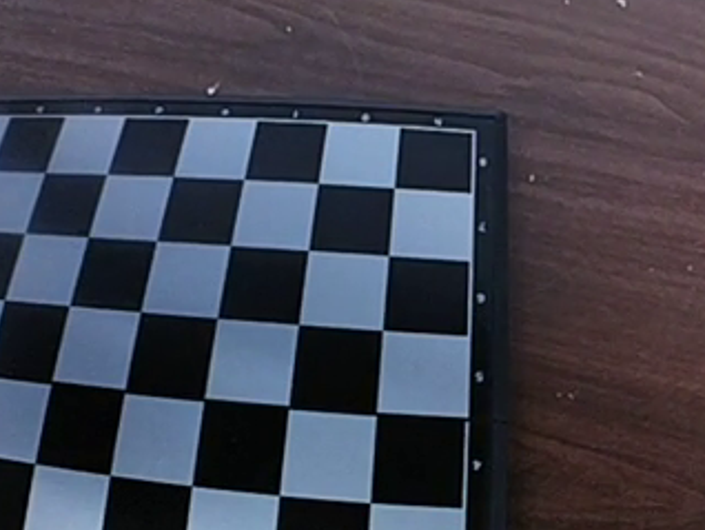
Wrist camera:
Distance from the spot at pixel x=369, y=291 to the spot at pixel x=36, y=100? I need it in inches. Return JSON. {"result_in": 7.6}
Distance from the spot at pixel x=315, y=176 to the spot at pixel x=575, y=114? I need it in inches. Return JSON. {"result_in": 5.1}
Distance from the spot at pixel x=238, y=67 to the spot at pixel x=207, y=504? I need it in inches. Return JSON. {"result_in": 8.4}
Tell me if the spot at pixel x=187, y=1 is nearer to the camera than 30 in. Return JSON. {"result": true}
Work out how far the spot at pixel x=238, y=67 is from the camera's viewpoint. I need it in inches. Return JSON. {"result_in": 14.4}
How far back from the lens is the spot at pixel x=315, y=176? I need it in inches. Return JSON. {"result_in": 12.3}
